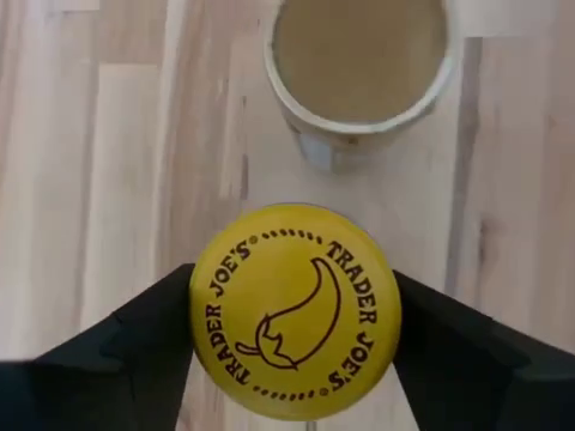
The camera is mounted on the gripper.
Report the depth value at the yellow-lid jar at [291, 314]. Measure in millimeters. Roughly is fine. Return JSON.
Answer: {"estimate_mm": 83}
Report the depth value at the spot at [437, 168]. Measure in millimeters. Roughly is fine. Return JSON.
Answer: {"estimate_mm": 226}
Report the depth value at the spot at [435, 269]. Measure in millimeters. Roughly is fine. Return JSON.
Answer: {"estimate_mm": 225}
